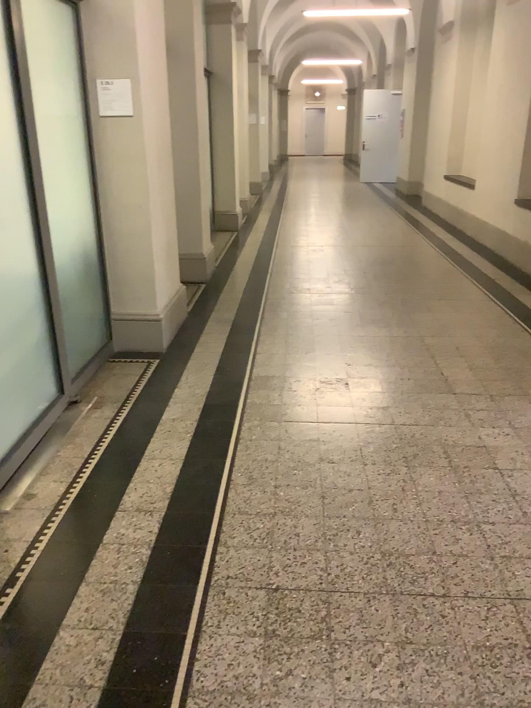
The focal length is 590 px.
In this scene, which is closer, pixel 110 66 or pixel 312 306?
pixel 110 66

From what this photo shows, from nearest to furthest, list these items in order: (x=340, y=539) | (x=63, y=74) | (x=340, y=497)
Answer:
(x=340, y=539) < (x=340, y=497) < (x=63, y=74)

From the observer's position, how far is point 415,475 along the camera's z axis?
8.63ft

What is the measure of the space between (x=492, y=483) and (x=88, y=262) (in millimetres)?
2585

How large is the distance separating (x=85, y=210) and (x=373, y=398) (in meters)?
2.05

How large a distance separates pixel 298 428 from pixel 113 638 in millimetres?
1479

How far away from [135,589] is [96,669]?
318mm

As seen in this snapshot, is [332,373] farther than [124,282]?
No

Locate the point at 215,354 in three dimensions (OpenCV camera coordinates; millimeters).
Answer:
(-332, 53, 4016)

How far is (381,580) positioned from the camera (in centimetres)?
201

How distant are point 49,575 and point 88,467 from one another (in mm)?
692

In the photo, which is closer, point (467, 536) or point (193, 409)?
point (467, 536)

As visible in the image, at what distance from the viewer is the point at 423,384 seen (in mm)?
3557

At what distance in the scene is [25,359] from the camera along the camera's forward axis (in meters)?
2.78

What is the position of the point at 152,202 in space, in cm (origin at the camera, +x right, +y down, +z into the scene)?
(-73, -94, 384)

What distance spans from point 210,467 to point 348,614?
1016 mm

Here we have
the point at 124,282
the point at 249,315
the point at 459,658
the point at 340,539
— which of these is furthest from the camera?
the point at 249,315

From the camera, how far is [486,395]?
11.2 ft

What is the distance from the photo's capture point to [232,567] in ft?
6.82

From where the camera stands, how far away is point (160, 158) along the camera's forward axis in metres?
3.84

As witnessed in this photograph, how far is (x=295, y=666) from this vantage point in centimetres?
170

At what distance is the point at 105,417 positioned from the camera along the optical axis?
314 centimetres

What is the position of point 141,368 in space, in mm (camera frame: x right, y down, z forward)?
(-798, 140, 3807)
